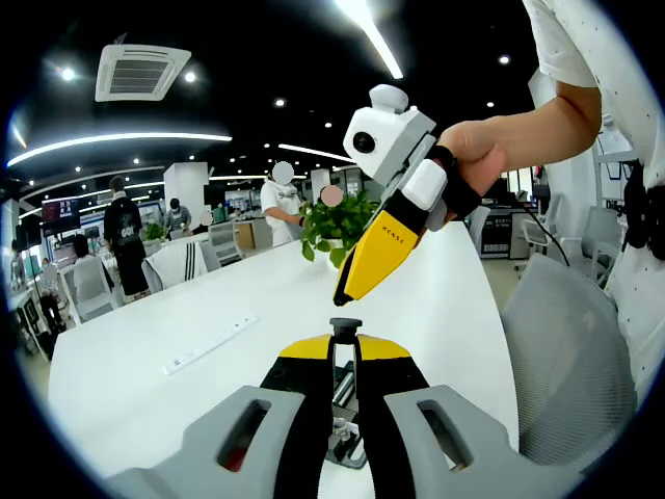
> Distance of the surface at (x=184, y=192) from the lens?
About 438.2 cm
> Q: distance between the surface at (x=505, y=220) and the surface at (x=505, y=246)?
About 35.3 cm
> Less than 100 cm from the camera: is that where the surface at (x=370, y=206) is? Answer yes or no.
Yes
